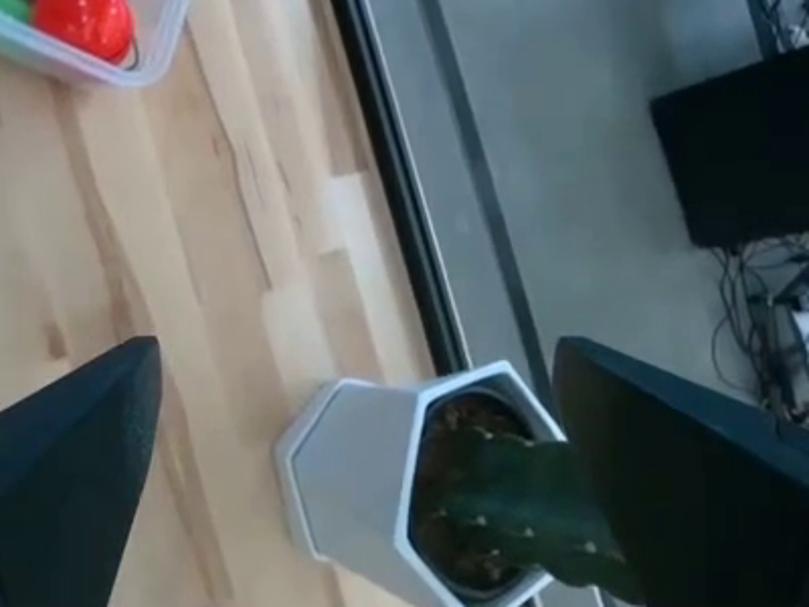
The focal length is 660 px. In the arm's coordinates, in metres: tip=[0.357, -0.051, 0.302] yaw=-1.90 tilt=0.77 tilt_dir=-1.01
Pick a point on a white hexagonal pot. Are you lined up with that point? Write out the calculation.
White hexagonal pot: pixel (358, 478)
Going straight down, the gripper lands at: (42, 384)
Error right in the image ≈ 0.154 m
Error up in the image ≈ -0.050 m
Image right, in the arm's axes = (cos(yaw), sin(yaw)) = (cos(-1.90), sin(-1.90)) = (-0.323, -0.946)
Image up, in the arm's axes = (-sin(yaw), cos(yaw)) = (0.946, -0.323)
Move = error right × image right + error up × image up = 0.154 × (-0.323, -0.946) + (-0.050) × (0.946, -0.323) = (-0.097, -0.130) m
Goal = tip + move = (0.357, -0.051) + (-0.097, -0.130) = (0.260, -0.181) m
Distance to move = √((-0.097)² + (-0.130)²) = 0.162 m
Lined up (within 0.02 m)? 0.162 ≥ 0.02, so no
